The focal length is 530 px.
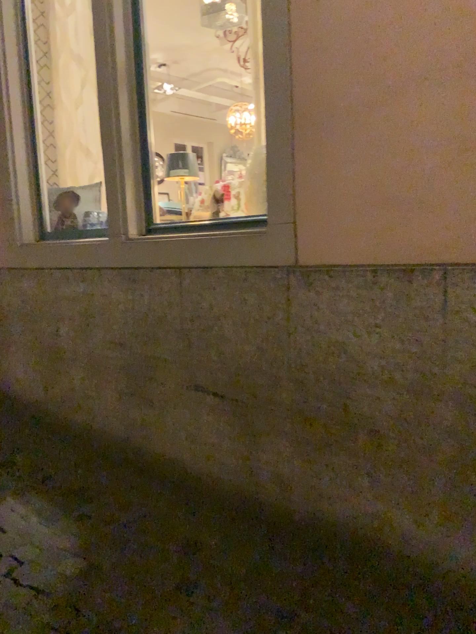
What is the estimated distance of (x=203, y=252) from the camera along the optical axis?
2.43 meters

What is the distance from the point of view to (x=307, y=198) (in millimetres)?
2066

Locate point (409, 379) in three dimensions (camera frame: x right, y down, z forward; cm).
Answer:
(61, 24, 186)

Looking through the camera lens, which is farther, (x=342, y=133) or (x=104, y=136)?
(x=104, y=136)

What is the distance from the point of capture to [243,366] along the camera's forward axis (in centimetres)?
234

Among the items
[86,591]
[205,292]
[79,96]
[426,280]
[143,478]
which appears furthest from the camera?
[79,96]

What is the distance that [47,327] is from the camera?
10.9ft

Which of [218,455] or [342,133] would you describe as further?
[218,455]

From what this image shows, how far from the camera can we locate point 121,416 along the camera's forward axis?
2920 millimetres

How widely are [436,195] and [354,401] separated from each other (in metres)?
0.80

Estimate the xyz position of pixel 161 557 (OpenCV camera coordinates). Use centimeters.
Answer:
(-30, 99, 211)

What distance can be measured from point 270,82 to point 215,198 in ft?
2.27

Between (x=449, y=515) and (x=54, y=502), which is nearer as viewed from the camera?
(x=449, y=515)

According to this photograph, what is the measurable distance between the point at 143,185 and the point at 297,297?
1.18 meters

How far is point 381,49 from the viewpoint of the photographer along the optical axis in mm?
1813

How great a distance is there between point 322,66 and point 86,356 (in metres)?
2.01

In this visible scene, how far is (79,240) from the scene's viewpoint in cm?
315

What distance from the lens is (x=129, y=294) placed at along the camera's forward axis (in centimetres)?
278

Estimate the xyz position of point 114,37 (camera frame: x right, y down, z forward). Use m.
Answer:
(-0.65, -1.43, 2.77)

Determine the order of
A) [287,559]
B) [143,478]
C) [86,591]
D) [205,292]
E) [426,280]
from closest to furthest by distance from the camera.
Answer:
[426,280] < [86,591] < [287,559] < [205,292] < [143,478]

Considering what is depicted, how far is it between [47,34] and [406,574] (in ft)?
12.4

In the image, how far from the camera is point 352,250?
1981mm

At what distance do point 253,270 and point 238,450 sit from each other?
831 mm
